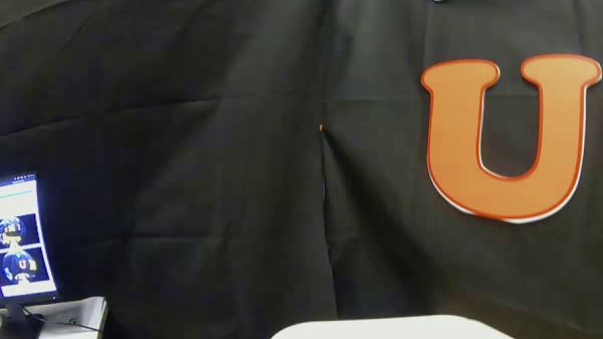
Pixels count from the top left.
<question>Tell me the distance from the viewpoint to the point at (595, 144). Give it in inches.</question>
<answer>About 12.2 inches</answer>
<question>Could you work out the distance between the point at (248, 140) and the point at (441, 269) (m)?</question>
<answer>About 0.523 metres</answer>
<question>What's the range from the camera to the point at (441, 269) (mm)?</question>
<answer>About 543 millimetres</answer>
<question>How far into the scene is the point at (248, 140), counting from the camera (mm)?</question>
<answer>About 737 millimetres</answer>
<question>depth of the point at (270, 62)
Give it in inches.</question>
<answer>About 29.0 inches</answer>
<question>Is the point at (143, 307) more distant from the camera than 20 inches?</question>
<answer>Yes</answer>
